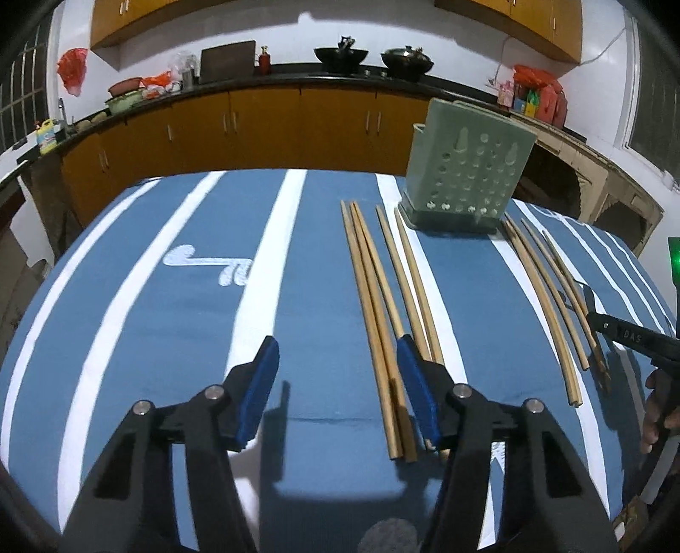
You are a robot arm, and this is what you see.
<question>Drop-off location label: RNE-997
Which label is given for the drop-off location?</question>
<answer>The drop-off location label is RNE-997.</answer>
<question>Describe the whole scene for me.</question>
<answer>A table with a blue and white striped cover sits in a kitchen, with several wooden chopsticks laid on it in groups and a grey-green holder with holes behind them. Two black gripper fingers with blue pads are in the foreground, and another black gripper tool reaches in from the right near a hand. Brown cabinets and a dark counter with two woks run along the back.</answer>
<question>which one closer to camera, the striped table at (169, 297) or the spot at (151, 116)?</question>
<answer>Between the striped table at (169, 297) and the spot at (151, 116), the one that comes first in depth is the striped table at (169, 297).</answer>
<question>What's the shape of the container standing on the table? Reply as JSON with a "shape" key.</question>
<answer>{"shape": "rectangular box"}</answer>
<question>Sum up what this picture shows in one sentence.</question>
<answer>A gripper's view of wooden chopsticks and a perforated grey-green holder on a blue and white striped table in a kitchen.</answer>
